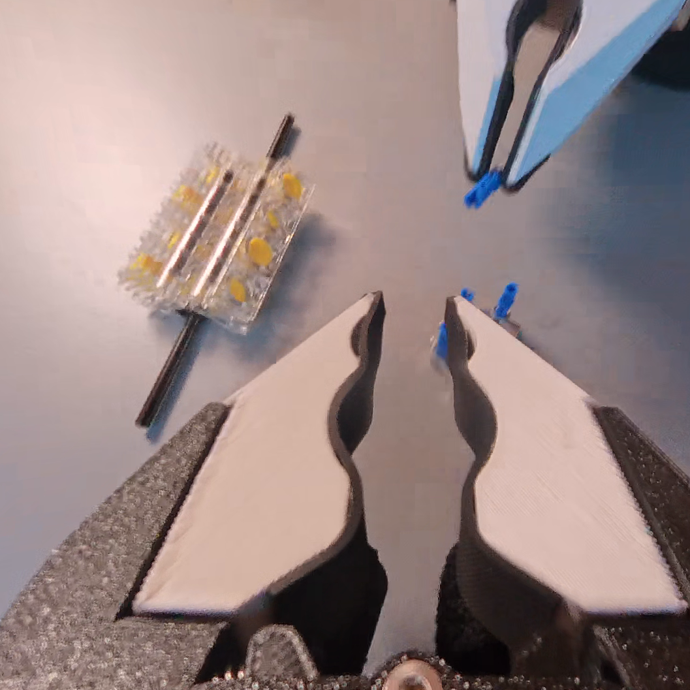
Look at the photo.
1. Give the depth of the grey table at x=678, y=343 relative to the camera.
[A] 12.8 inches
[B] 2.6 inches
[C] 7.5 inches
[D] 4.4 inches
C
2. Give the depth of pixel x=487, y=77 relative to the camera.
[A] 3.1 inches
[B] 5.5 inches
B
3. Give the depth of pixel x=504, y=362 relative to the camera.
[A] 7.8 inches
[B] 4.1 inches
B
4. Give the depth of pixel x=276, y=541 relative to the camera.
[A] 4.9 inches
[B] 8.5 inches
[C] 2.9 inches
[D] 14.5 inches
C
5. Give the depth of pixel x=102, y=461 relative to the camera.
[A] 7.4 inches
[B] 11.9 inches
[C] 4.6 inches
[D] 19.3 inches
A
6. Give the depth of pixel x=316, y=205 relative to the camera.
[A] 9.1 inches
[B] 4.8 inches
A
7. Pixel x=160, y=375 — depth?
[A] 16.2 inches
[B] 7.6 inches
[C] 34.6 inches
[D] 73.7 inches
B
